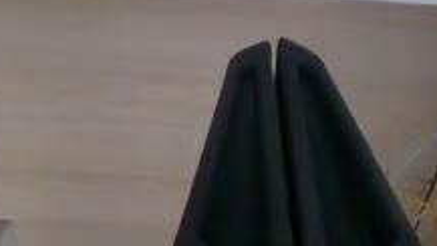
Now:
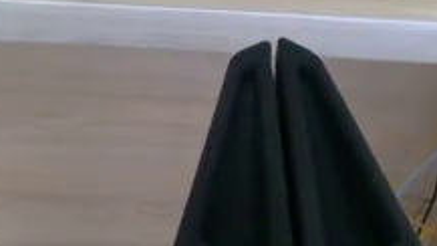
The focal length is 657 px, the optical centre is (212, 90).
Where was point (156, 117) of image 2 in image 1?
[168, 97]
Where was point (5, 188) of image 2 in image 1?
[22, 165]
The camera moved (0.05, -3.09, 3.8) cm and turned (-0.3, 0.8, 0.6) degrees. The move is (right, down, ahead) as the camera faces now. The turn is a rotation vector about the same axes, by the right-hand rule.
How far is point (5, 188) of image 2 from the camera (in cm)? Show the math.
Same point in image 1: (22, 165)
Lens distortion: small
With the camera's turn undone = (22, 165) rotated by (0.3, -0.8, -0.6) degrees = (13, 164)
Shift in y = 164 - 188 = -24 px
Pixels from centre = 164 - 90 = 74 px
Depth = (focal length * move down - pixels from centre * move ahead) / shift = (657 * (-3.09) - 74 * 3.8) / (-24) = (-2030.13 - 281.2) / (-24) = -2311.33 / (-24) = 96.3 cm
